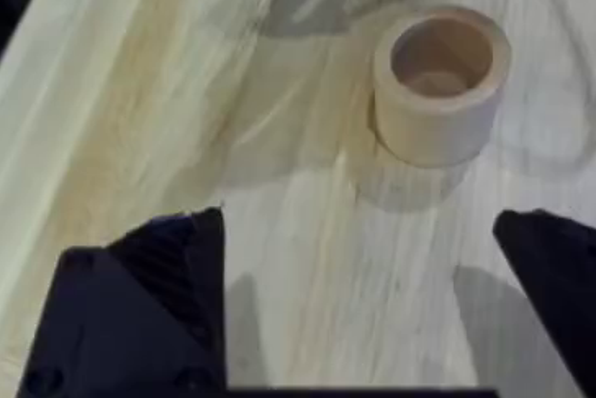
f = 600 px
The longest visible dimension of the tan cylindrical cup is 77 mm.
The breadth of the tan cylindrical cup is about 52 mm.
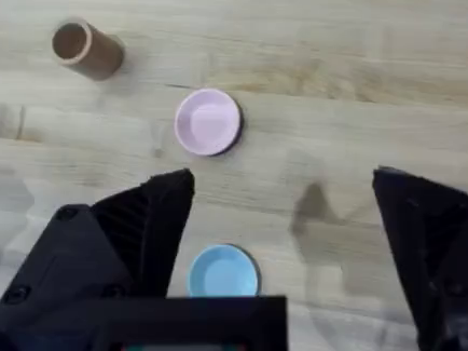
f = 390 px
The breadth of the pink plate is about 79 mm.
